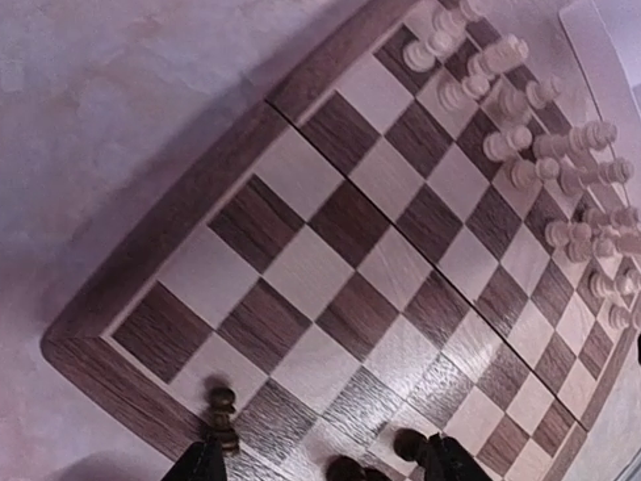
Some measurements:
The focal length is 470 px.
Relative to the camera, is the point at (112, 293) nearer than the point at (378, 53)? yep
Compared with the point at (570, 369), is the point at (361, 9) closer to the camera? yep
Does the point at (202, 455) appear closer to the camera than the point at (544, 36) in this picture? yep
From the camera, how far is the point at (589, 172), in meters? 0.240
